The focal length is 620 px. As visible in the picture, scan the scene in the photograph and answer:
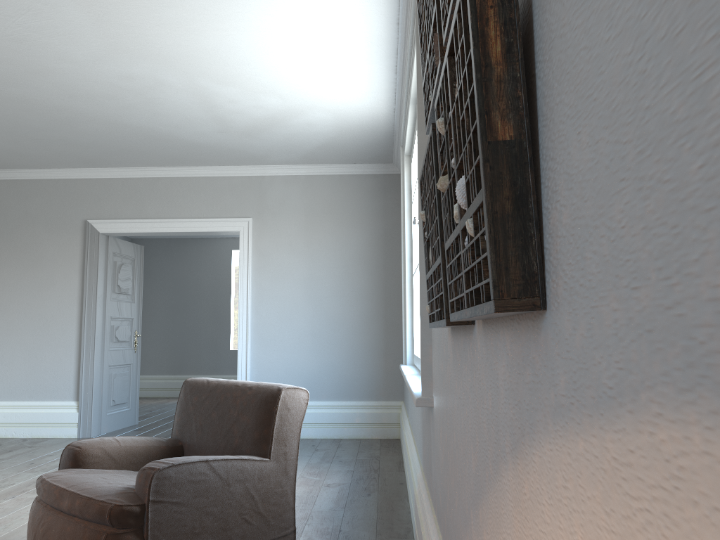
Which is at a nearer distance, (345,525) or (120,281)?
(345,525)

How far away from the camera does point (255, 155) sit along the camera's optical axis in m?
6.04

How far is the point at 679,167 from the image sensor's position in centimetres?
37

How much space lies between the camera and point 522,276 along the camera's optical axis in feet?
2.24

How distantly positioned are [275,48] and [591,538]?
3671 millimetres

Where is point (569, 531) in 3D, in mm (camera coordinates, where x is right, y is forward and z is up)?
(203, 602, -256)

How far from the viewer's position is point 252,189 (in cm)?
645

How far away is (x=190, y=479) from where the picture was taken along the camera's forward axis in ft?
7.57

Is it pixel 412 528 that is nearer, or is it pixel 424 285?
pixel 424 285

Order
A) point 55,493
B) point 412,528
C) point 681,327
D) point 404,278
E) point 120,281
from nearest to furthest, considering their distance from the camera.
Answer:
point 681,327
point 55,493
point 412,528
point 404,278
point 120,281

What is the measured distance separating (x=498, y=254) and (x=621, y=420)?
0.26m

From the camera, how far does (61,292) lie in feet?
21.0

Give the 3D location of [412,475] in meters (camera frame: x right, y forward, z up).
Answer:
(0.28, 3.38, -1.14)

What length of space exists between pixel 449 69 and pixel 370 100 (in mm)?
3793

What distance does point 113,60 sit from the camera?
3931mm

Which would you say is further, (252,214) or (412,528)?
(252,214)

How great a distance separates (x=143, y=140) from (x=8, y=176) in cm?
202

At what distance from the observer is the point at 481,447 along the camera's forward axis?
1.15 metres

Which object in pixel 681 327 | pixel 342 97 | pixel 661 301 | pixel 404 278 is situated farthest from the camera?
pixel 404 278

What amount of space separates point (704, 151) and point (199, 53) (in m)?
3.90

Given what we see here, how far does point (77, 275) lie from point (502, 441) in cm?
630

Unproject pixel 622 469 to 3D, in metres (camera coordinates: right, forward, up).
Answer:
(0.20, 0.47, -0.15)

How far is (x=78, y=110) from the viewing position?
4812 millimetres
